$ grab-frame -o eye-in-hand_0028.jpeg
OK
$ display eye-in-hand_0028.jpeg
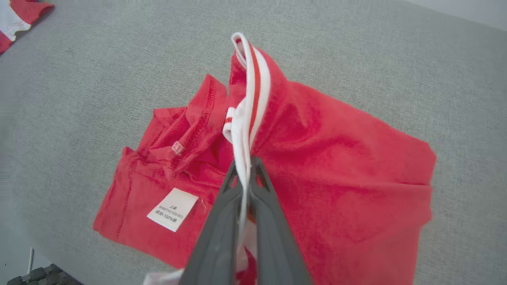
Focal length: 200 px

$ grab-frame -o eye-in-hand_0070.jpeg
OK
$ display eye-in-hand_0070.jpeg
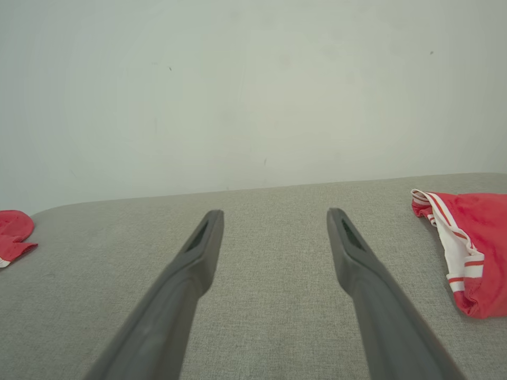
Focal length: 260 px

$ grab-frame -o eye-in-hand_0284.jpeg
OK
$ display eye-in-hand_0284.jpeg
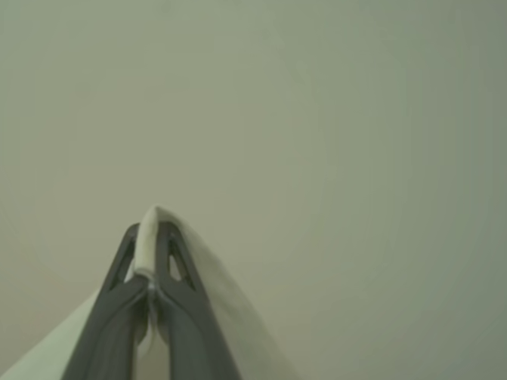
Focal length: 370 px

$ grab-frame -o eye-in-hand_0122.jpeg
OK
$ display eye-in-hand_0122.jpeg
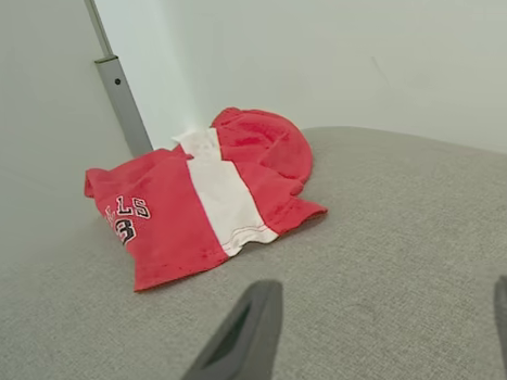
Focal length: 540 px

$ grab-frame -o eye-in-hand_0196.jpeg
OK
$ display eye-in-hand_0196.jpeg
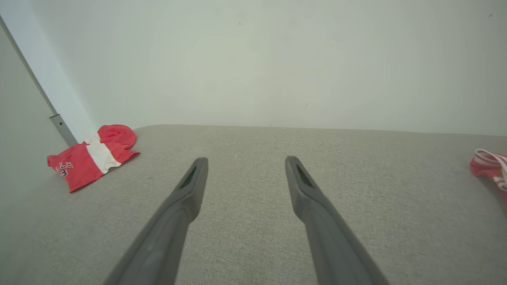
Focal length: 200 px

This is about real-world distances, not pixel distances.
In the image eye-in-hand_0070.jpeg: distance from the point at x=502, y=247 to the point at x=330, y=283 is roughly 16 cm
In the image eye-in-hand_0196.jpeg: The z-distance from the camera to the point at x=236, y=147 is 40 cm.
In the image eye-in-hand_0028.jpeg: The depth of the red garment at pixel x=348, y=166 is 17 cm.
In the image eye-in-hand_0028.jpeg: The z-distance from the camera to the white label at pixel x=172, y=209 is 16 cm.
